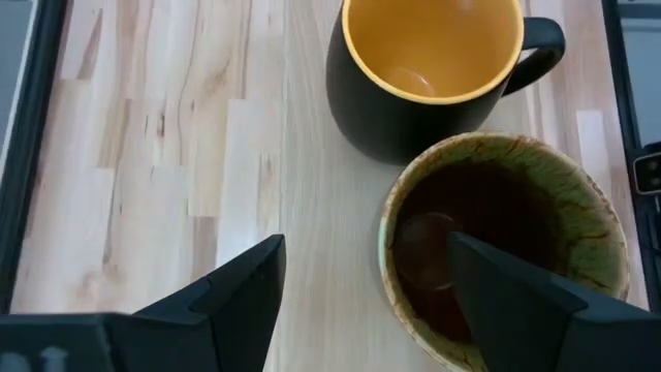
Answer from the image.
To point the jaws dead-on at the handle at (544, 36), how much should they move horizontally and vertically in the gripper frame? 108 mm right, then 73 mm up.
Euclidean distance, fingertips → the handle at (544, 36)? 168 mm.
